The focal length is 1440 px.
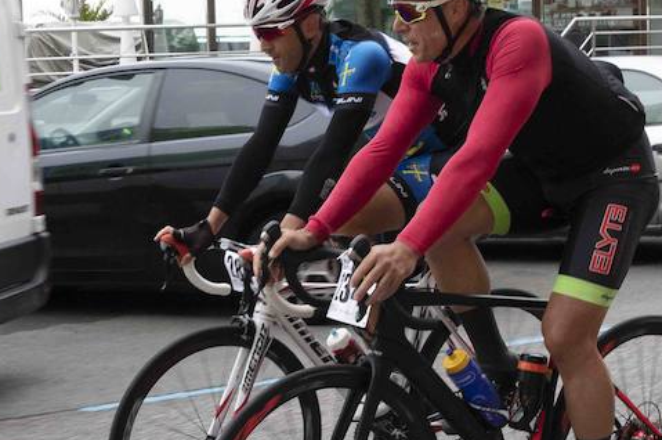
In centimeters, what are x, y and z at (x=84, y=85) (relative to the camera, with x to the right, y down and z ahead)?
(-154, -85, 898)

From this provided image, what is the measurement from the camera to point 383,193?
4.64m

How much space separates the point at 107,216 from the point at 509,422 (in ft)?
15.9

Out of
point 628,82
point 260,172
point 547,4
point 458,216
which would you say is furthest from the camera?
point 547,4

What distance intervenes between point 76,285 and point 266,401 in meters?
5.52

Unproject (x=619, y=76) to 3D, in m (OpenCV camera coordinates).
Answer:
(0.81, -0.40, 4.14)

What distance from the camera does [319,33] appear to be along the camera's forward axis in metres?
4.54

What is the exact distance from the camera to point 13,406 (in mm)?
6450

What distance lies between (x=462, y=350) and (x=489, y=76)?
84 centimetres

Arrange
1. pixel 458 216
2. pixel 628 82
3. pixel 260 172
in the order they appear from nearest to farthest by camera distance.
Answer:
pixel 458 216 → pixel 260 172 → pixel 628 82

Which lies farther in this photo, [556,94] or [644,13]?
[644,13]

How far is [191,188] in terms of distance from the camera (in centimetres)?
833

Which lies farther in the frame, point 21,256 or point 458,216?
point 21,256

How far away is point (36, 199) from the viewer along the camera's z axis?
687cm

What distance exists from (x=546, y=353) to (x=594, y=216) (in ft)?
1.38

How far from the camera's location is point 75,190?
8.59 metres

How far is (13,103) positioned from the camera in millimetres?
6698

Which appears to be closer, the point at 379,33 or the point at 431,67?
the point at 431,67

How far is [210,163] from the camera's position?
8319 mm

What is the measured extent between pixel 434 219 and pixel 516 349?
881mm

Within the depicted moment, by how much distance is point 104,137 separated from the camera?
28.6 ft

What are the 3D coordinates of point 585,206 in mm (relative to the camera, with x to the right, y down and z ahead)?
(682, -34, 3941)

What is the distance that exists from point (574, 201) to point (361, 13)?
44.0ft
